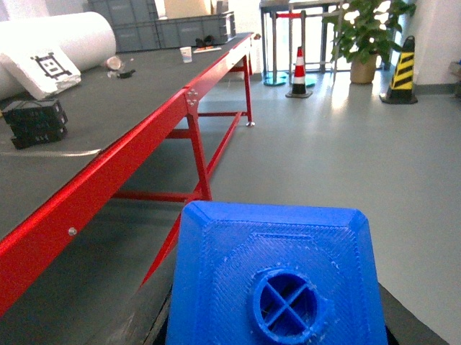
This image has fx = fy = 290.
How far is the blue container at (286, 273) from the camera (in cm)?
6.7
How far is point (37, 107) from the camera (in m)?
0.863
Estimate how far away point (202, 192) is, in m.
1.716
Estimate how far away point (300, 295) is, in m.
0.064
